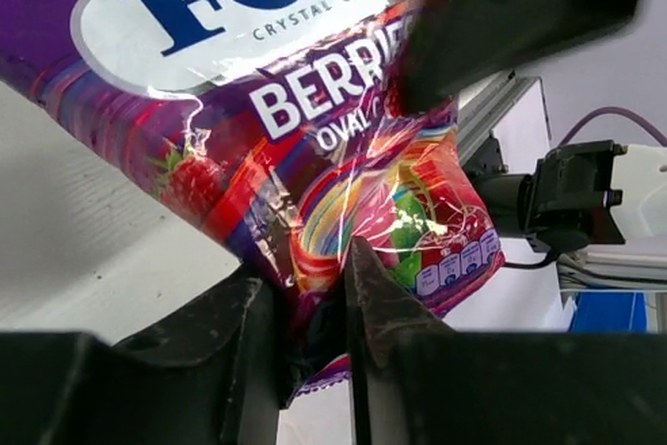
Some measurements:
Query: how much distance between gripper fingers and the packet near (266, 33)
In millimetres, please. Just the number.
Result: 63
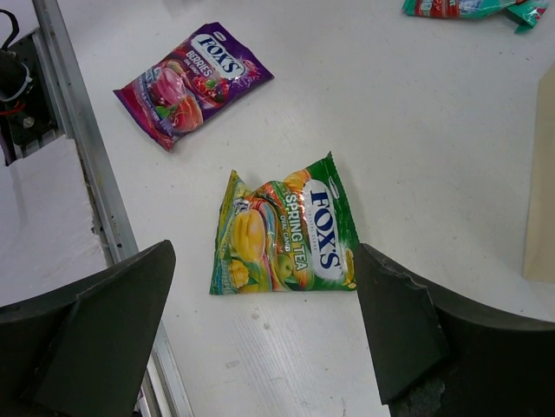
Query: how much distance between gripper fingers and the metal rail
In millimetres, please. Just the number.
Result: 436
